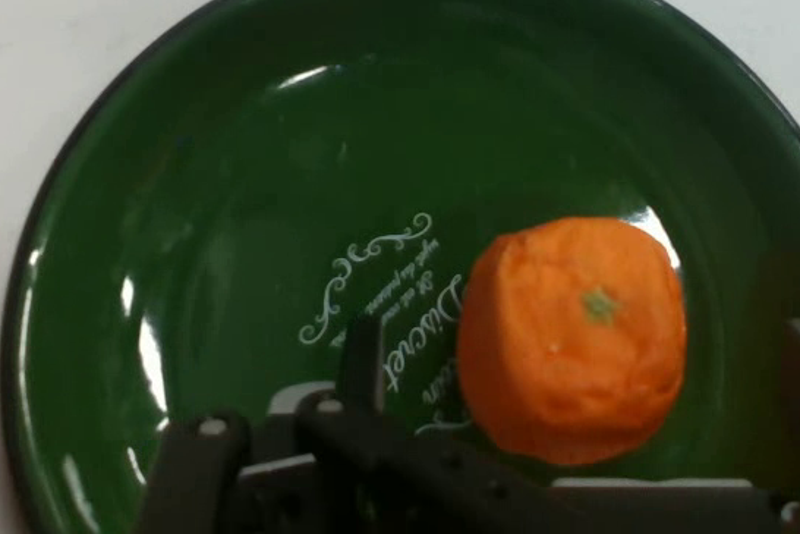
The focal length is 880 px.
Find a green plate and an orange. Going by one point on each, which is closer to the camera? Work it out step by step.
Green plate: pixel (255, 167), depth ≈ 26.9 cm
Orange: pixel (576, 336), depth ≈ 21.7 cm
Comparison: 21.7 < 26.9
Closer to the camera: orange
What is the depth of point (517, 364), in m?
0.214
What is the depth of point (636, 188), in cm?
26.9
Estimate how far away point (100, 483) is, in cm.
22.4
